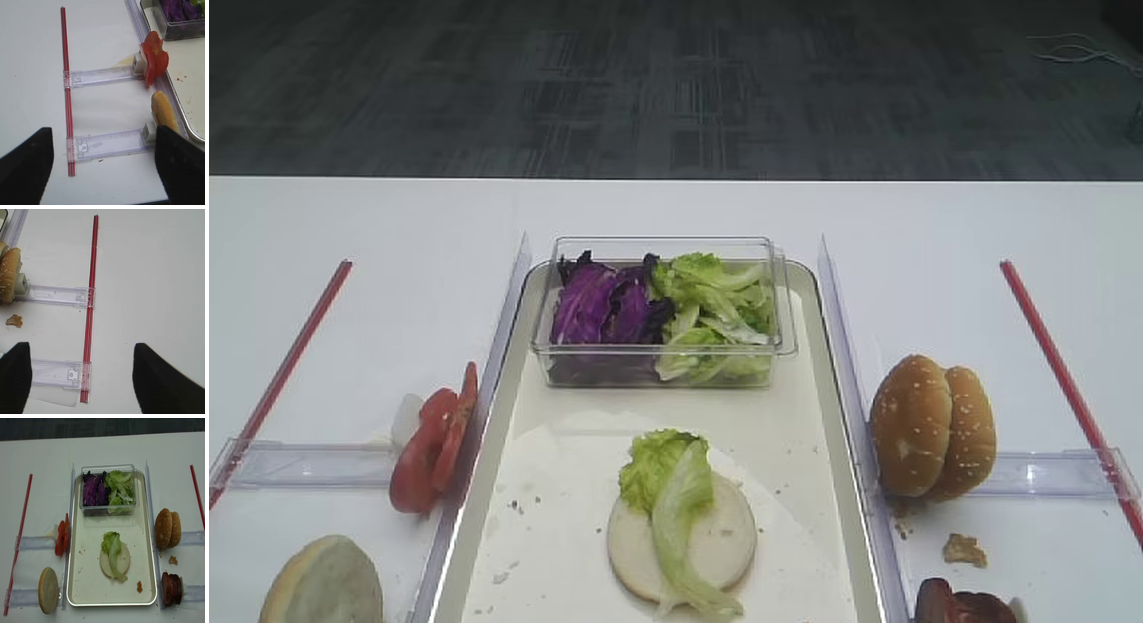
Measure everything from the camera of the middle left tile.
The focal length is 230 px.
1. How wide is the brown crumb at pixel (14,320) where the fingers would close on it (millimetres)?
My estimate is 25 mm.
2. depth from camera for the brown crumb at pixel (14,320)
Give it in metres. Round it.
About 0.37 m.
